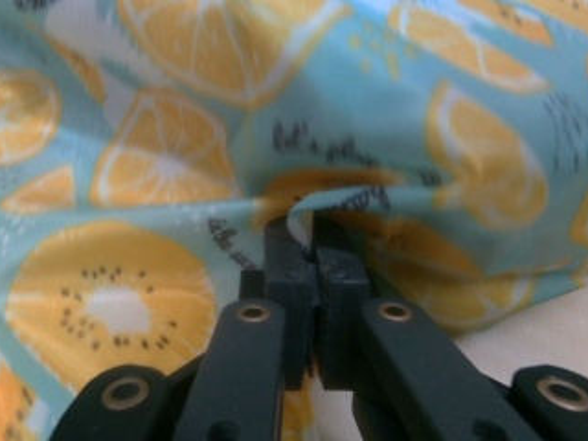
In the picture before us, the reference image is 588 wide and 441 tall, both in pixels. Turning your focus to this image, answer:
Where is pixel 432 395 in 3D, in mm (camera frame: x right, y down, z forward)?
(18, 23, 55)

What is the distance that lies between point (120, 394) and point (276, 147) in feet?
0.198

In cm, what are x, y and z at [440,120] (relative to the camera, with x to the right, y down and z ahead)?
(3.0, -2.1, 8.6)

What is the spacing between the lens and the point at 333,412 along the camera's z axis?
92 millimetres

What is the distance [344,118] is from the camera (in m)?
0.089

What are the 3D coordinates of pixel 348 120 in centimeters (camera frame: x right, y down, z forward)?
(1.1, -2.1, 8.6)

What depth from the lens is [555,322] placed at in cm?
11.0

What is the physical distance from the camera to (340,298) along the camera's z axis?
0.250 feet

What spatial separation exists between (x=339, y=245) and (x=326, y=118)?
30mm

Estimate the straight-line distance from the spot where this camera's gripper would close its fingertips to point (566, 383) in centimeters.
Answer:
6.7

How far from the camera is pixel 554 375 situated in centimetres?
6.3

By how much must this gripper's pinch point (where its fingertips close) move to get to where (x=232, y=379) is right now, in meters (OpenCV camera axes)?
(-0.008, 0.016, -0.057)

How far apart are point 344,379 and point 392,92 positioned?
2.35 inches

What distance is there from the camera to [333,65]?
0.349 ft

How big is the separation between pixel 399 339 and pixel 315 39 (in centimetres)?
7.9

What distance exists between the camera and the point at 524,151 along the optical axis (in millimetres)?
88

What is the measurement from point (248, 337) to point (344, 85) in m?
0.072

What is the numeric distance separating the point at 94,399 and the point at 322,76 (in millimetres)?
89

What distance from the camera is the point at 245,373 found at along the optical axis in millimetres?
57

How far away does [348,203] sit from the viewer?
3.52 inches
